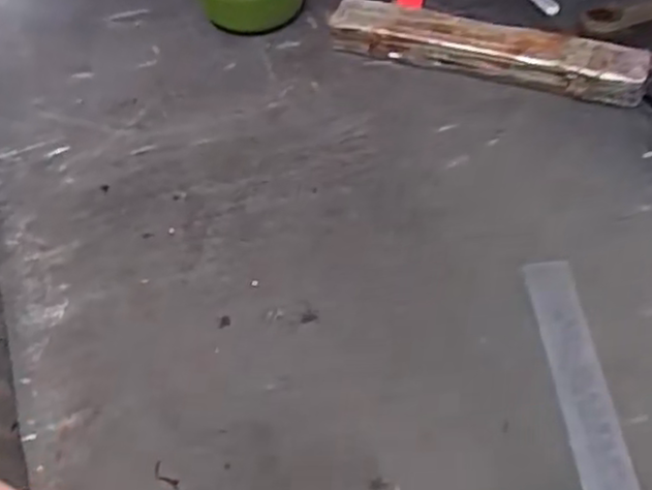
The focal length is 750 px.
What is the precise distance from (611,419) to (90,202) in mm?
389

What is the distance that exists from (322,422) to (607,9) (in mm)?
467

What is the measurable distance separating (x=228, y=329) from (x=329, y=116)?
212mm

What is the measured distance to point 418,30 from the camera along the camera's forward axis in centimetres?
63.7

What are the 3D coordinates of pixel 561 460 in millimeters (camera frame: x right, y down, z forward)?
(133, 121, 425)

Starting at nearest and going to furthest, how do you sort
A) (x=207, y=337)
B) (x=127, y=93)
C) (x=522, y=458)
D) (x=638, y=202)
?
(x=522, y=458) → (x=207, y=337) → (x=638, y=202) → (x=127, y=93)

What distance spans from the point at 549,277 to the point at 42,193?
1.240ft

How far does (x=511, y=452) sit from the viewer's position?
1.421 feet

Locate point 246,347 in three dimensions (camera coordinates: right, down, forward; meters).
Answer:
(-0.051, 0.066, 0.477)

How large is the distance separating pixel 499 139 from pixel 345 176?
0.424 feet

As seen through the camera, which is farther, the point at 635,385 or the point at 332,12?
the point at 332,12

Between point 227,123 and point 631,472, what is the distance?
0.387m

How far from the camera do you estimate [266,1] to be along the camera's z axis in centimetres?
65.1

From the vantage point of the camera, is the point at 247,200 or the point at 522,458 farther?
the point at 247,200

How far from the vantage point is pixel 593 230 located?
0.525m

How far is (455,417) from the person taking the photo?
1.475 feet

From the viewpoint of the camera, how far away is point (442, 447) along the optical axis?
0.438 m

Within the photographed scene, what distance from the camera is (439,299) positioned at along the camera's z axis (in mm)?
499

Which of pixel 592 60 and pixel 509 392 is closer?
pixel 509 392

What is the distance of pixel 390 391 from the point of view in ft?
1.508

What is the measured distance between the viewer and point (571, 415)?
441mm

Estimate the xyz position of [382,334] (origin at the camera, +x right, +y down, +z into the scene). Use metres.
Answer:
(0.037, 0.058, 0.483)

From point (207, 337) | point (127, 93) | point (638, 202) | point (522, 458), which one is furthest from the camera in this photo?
point (127, 93)
